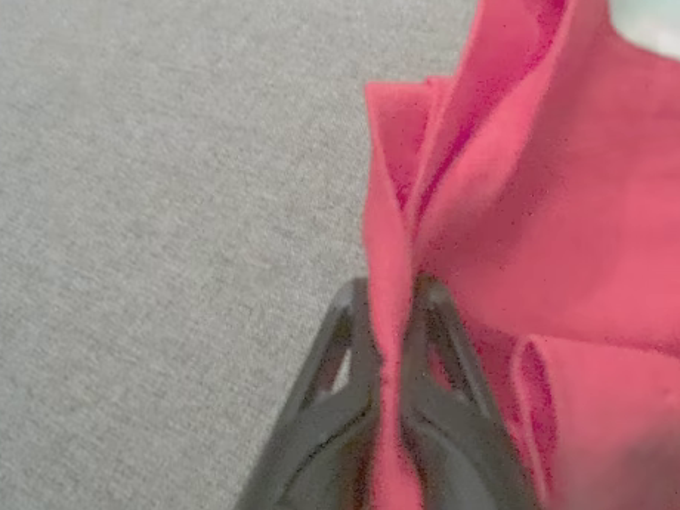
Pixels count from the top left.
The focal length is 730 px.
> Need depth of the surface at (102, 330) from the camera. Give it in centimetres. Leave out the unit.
20.9
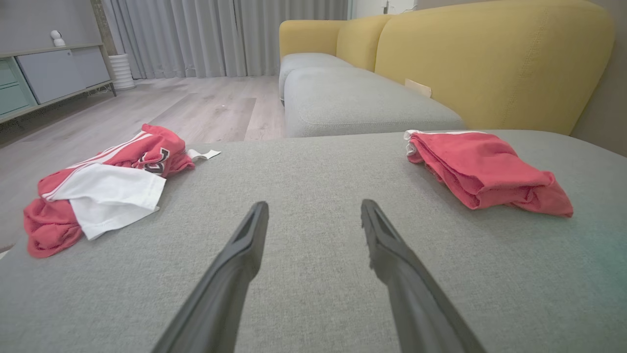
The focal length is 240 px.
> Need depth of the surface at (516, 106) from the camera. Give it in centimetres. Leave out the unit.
66.9
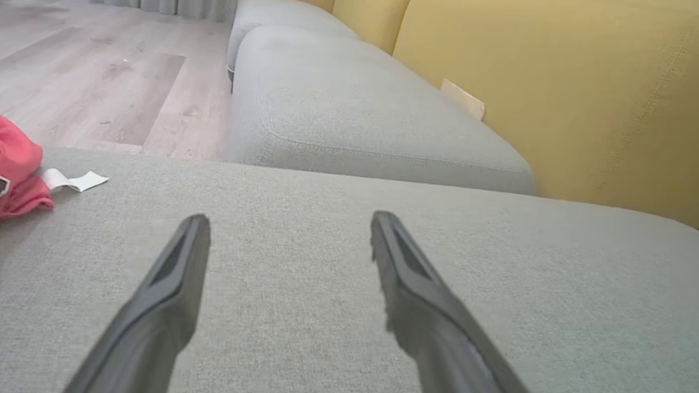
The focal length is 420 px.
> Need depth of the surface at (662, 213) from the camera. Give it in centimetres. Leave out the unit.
83.4
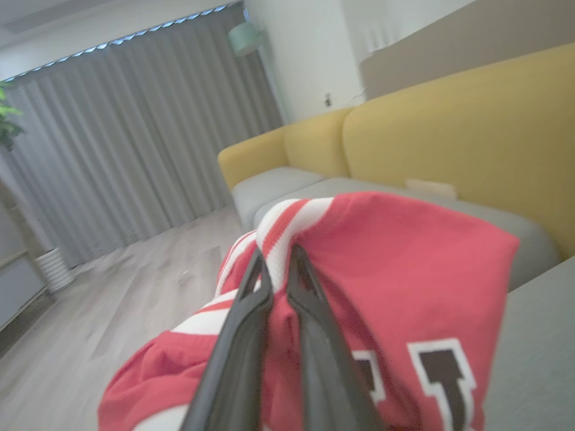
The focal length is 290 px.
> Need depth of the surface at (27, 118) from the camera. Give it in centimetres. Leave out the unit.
301.4
